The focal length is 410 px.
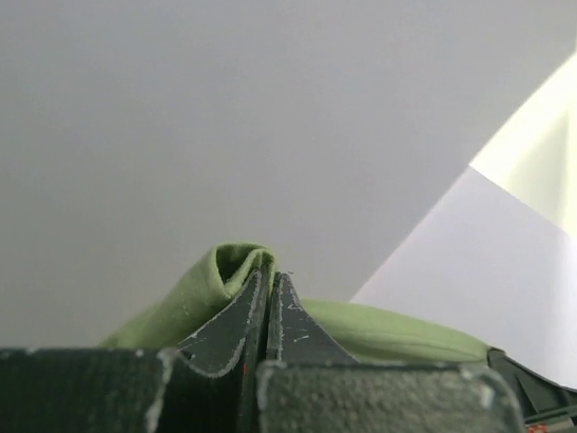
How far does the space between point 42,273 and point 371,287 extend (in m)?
0.747

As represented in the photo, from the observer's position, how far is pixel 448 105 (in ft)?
2.353

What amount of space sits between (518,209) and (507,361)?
1.657 ft

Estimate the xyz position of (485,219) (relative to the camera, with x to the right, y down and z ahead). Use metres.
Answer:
(0.437, 0.006, 0.909)

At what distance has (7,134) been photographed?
33.9 centimetres

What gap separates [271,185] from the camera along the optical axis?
57.4 cm

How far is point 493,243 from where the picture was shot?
2.918 feet

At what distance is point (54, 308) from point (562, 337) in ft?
2.850

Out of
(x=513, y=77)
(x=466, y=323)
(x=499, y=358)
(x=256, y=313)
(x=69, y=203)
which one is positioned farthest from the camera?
(x=466, y=323)

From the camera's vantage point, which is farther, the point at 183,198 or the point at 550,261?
the point at 550,261

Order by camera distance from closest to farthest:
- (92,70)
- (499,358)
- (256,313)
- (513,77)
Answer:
(256,313) → (92,70) → (499,358) → (513,77)

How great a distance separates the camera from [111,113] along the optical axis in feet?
1.240

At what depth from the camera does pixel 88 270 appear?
1.555 feet

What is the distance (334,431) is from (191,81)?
41.4 cm

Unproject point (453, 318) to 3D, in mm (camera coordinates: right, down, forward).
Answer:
(361, 223, 893)

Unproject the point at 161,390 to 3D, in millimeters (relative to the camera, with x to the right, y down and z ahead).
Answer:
(-11, 15, 35)

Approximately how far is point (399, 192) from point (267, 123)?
402mm

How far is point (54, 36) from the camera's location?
31.5 centimetres

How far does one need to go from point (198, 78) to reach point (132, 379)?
1.347 ft

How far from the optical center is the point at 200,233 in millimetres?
549

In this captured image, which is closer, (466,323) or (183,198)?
(183,198)

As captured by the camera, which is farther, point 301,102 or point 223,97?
point 301,102

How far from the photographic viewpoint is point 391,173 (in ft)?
2.456
